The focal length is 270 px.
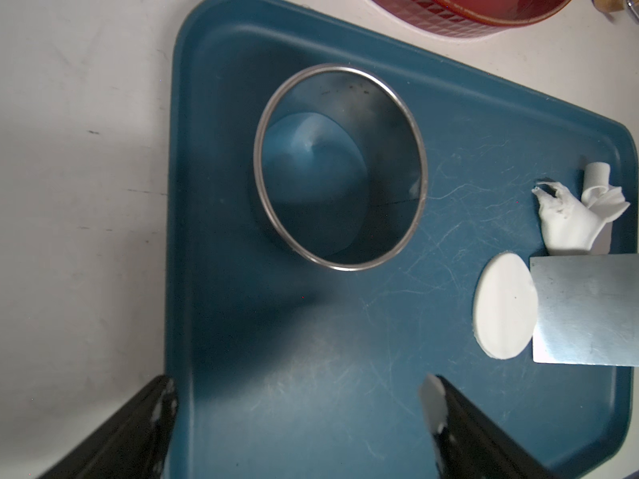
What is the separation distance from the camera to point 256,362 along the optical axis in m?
0.123

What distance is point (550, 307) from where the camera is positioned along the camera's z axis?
0.686ft

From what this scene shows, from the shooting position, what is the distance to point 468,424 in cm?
7.9

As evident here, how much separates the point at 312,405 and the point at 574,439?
0.254 metres

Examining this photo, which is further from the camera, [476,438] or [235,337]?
[235,337]

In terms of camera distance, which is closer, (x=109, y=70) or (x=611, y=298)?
(x=109, y=70)

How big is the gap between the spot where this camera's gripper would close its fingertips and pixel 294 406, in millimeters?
44

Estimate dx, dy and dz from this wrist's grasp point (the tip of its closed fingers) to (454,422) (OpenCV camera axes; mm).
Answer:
(47, 3, -11)

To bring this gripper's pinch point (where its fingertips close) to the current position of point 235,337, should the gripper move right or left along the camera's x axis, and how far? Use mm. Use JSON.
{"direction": "left", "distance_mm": 32}

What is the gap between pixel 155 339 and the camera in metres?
0.109

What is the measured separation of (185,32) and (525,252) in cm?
24.5

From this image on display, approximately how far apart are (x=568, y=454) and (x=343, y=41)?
33.9cm

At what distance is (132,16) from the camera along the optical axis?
0.101 m

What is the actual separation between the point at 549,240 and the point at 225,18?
250 millimetres

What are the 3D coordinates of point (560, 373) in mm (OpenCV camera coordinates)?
(193, 101, 232)

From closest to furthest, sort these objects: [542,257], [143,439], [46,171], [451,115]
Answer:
[143,439], [46,171], [451,115], [542,257]

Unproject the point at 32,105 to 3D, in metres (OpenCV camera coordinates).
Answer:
(-0.104, -0.045, 0.089)

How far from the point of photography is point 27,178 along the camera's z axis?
89 millimetres

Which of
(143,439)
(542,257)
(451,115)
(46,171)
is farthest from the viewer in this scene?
(542,257)

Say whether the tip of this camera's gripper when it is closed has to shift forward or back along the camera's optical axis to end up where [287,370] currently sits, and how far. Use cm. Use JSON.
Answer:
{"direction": "forward", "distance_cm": 3.3}

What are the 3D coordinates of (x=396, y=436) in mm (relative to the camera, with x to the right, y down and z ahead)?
(43, 105, 159)

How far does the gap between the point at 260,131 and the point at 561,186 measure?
9.29 inches

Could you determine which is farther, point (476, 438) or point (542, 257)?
point (542, 257)

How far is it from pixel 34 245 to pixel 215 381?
0.084 m

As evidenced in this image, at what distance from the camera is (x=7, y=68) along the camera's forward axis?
3.38 inches

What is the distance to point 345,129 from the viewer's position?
133 millimetres

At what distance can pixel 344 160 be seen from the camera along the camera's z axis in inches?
5.52
